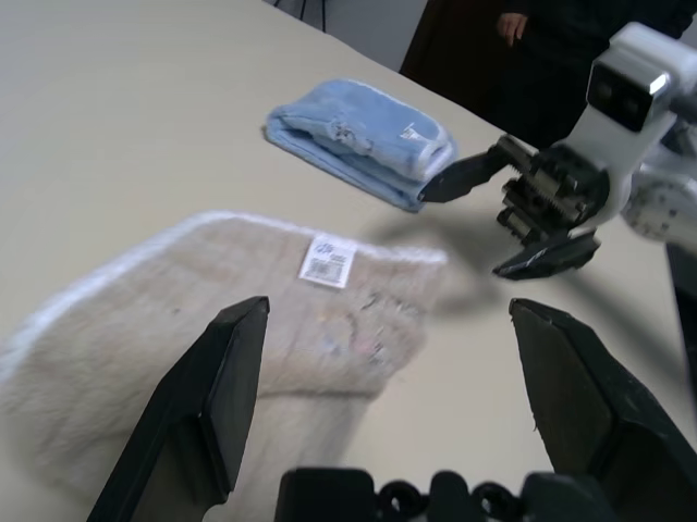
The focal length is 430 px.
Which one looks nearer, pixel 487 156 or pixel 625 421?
pixel 625 421

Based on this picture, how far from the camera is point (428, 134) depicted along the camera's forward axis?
0.390 metres

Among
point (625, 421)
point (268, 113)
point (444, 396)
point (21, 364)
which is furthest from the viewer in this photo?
point (268, 113)

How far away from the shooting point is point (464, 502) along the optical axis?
0.060 metres

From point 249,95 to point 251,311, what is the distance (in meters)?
0.408

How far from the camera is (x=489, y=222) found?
0.431 metres

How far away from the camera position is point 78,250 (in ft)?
0.830

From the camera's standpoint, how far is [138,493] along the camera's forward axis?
0.062 metres

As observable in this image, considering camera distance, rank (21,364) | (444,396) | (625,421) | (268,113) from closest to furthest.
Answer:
(625,421), (21,364), (444,396), (268,113)

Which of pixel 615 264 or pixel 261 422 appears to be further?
pixel 615 264

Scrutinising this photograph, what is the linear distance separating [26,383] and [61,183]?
15.2 cm

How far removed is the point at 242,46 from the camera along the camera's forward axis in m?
0.549

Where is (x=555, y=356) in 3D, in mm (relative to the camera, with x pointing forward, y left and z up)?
(95, -46, -20)

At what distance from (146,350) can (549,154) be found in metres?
0.291

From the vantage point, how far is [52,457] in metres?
0.170

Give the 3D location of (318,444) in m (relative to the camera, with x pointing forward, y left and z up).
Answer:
(0.218, 0.014, -0.091)

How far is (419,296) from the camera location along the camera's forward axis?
32.1 centimetres

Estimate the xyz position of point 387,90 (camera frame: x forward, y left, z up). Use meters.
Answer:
(0.597, -0.056, 0.243)

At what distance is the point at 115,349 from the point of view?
0.697 ft

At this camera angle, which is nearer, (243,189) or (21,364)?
(21,364)

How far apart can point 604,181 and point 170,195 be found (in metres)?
0.308

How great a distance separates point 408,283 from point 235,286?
131 millimetres

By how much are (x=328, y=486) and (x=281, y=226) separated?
0.273 meters
